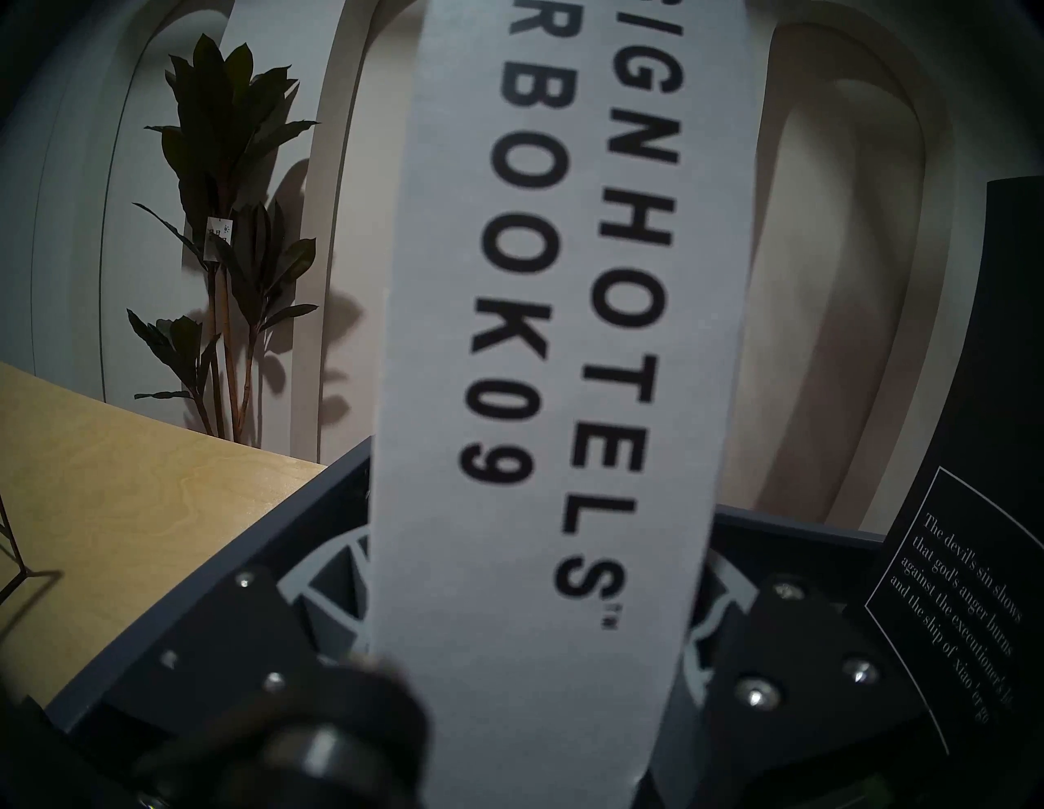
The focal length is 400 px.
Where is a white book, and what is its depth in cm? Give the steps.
Position in the image: (563, 337)
Endpoints: (382, 384), (727, 418)
Size in the image = √((727 - 382)² + (418 - 384)²) = 347 px
Physical size ≈ 4.8 cm
Distance from the camera = focal length · physical size / size in the image = 400 · 4.8 / 347 = 5.5 cm
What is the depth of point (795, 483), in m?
1.429
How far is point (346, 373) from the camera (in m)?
1.490
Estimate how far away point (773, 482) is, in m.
1.437
